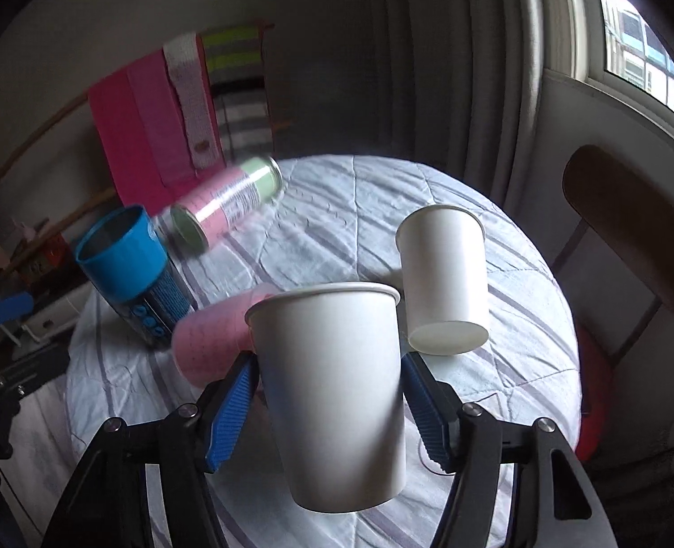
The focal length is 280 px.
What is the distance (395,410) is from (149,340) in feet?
0.647

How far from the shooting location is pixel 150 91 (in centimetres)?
65.7

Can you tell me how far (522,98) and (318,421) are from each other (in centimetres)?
75.0

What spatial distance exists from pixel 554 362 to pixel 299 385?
196mm

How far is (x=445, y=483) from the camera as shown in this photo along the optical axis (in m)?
0.112

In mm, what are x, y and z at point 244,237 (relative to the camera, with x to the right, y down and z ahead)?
(-102, -41, 292)

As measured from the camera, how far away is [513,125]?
51.6 cm

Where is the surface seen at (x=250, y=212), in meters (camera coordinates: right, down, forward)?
(-0.101, -0.073, 0.310)

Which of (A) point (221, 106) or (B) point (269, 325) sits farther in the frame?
(A) point (221, 106)

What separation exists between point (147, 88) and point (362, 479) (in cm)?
116.4

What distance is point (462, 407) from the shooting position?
0.242 feet

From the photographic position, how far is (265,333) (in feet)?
0.320

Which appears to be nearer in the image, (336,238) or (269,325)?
(269,325)

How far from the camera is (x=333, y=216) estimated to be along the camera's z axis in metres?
0.301

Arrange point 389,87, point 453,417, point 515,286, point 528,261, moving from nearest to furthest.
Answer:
1. point 453,417
2. point 515,286
3. point 528,261
4. point 389,87

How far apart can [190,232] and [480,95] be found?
0.747 m

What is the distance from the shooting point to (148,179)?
2.764 ft

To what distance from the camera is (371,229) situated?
28.1 cm

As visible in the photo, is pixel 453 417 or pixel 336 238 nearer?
pixel 453 417

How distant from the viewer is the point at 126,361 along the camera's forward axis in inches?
7.33

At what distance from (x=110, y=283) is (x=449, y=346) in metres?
0.226

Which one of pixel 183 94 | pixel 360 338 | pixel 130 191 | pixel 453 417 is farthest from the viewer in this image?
pixel 130 191

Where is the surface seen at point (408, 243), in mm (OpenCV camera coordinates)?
(49, -21, 186)
